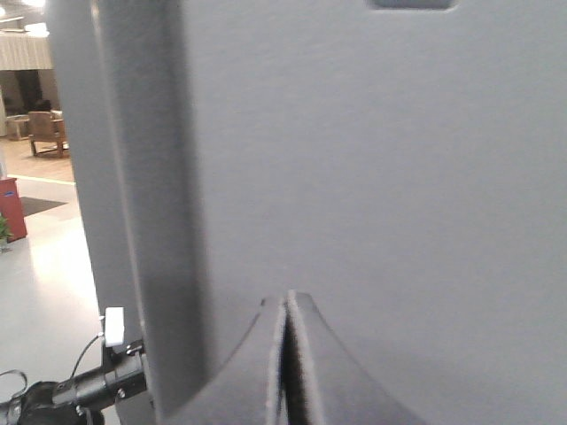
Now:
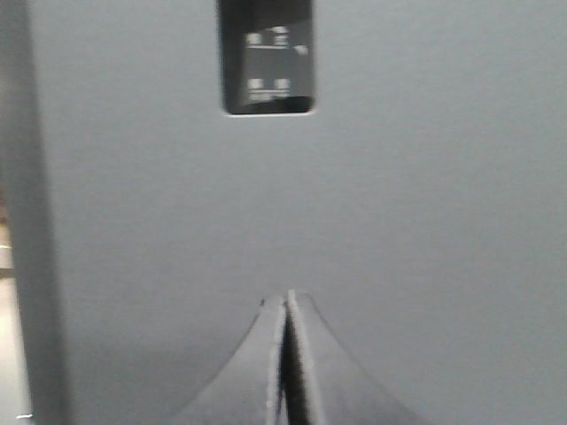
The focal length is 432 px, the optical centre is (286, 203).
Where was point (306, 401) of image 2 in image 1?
on the gripper
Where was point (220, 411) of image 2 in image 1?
on the gripper
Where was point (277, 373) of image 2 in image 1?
on the gripper
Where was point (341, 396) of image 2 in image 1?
on the gripper
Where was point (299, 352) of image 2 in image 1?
on the gripper
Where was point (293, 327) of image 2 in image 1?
on the gripper
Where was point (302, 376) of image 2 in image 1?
on the gripper
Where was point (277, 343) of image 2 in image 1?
on the gripper
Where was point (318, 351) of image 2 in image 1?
on the gripper
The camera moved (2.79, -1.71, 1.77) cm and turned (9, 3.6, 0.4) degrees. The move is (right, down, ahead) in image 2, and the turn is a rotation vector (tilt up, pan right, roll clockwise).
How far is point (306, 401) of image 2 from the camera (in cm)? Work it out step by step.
In image 1: it moves with the camera, so can't triangulate
Estimated depth ≈ 7.1 cm
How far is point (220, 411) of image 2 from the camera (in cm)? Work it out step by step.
In image 1: it moves with the camera, so can't triangulate
Estimated depth ≈ 6.5 cm
